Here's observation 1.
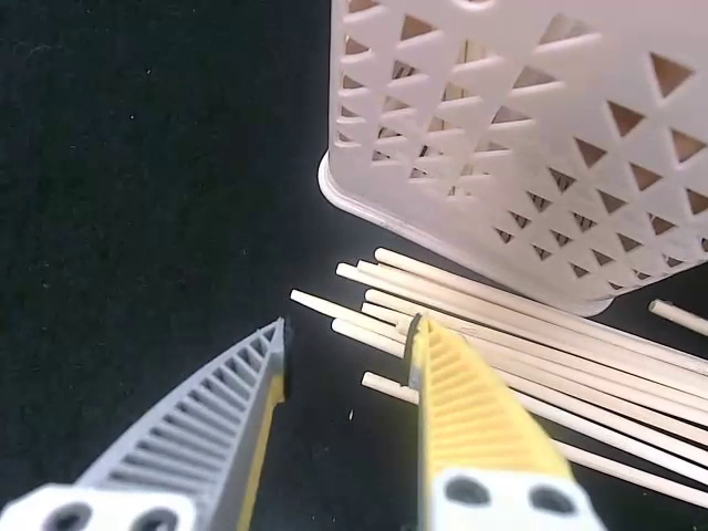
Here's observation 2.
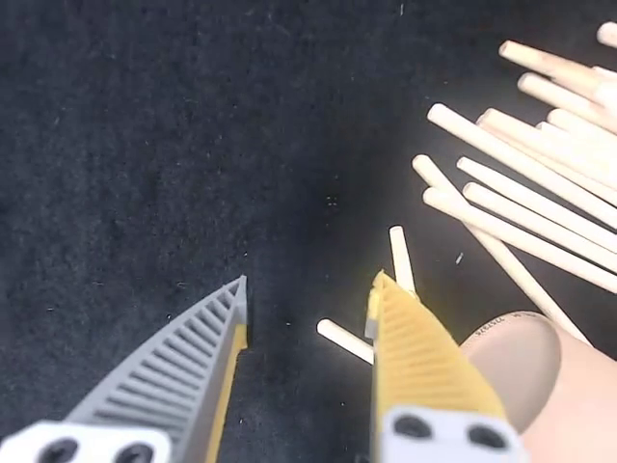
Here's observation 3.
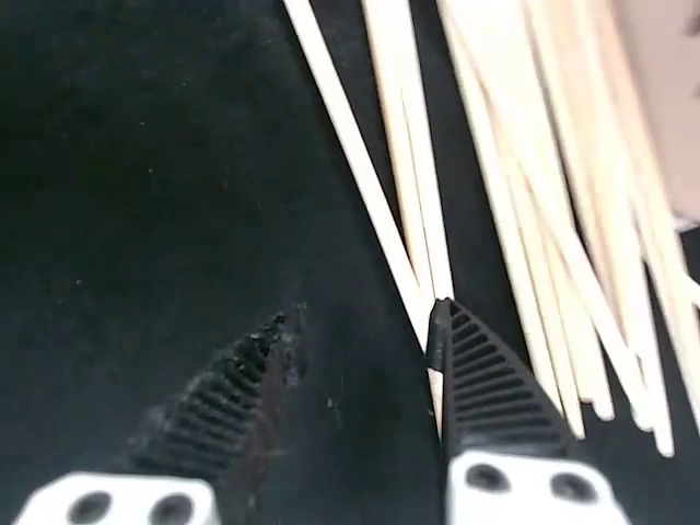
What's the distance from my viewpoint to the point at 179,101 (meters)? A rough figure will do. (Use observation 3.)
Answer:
about 0.13 m
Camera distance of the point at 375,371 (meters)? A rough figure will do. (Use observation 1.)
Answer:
about 0.21 m
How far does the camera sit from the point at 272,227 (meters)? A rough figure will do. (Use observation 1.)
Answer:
about 0.23 m
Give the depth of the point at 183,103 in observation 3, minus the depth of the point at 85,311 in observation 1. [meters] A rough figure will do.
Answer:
-0.08 m
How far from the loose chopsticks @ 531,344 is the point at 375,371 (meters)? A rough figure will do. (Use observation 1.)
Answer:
about 0.07 m
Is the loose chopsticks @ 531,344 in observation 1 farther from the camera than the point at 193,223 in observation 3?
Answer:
yes
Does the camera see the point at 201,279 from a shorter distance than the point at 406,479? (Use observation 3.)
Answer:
yes
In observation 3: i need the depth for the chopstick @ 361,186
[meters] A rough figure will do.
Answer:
about 0.14 m
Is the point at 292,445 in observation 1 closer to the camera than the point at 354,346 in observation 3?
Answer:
no
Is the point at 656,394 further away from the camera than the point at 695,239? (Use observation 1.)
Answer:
yes
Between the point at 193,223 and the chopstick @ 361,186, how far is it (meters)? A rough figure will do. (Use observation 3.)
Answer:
about 0.05 m
